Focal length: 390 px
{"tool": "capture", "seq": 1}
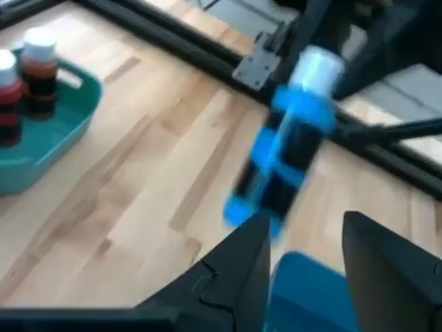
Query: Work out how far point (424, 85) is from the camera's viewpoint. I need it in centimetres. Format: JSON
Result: {"answer_cm": 282}
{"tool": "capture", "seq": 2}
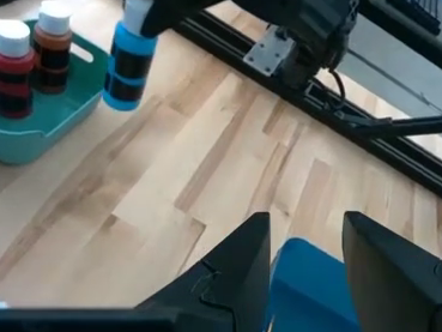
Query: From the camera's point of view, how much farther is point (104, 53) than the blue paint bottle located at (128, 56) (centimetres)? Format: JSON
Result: {"answer_cm": 12}
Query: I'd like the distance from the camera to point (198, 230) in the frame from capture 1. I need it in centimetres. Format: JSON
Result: {"answer_cm": 43}
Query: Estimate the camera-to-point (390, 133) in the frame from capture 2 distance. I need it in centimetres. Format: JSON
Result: {"answer_cm": 58}
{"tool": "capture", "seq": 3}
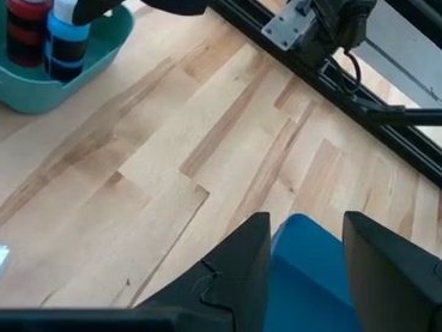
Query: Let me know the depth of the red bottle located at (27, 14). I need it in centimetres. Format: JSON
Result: {"answer_cm": 36}
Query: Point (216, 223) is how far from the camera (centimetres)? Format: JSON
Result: {"answer_cm": 41}
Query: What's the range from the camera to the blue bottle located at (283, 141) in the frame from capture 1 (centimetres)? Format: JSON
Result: {"answer_cm": 18}
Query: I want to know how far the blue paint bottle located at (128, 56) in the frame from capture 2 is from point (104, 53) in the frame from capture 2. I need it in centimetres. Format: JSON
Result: {"answer_cm": 14}
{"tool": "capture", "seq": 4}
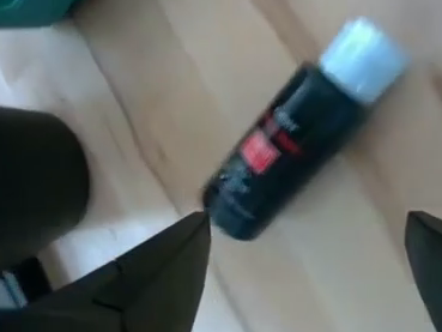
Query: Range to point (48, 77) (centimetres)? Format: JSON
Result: {"answer_cm": 25}
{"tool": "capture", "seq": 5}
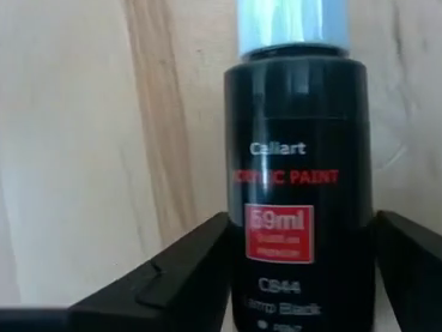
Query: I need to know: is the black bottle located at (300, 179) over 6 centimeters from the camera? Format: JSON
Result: {"answer": true}
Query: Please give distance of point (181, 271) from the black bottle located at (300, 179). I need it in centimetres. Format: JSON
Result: {"answer_cm": 3}
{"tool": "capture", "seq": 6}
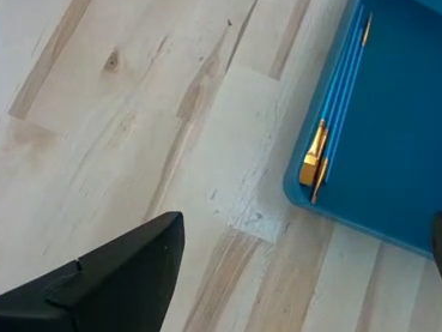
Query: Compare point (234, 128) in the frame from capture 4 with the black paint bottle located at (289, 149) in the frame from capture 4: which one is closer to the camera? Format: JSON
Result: {"answer": "black paint bottle located at (289, 149) in the frame from capture 4"}
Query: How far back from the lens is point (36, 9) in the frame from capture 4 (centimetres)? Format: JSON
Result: {"answer_cm": 21}
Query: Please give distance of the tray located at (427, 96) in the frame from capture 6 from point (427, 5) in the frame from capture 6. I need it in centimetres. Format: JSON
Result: {"answer_cm": 10}
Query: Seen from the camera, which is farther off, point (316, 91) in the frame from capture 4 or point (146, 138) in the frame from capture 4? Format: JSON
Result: {"answer": "point (146, 138) in the frame from capture 4"}
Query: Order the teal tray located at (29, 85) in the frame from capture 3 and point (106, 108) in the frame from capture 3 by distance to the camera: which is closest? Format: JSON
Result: {"answer": "teal tray located at (29, 85) in the frame from capture 3"}
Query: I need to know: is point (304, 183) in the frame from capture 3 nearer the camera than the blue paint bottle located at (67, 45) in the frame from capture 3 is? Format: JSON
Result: {"answer": false}
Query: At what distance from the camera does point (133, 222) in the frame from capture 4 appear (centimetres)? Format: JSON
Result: {"answer_cm": 24}
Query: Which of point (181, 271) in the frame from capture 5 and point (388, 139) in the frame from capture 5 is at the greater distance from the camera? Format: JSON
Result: {"answer": "point (388, 139) in the frame from capture 5"}
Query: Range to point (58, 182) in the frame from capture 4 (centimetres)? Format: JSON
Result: {"answer_cm": 23}
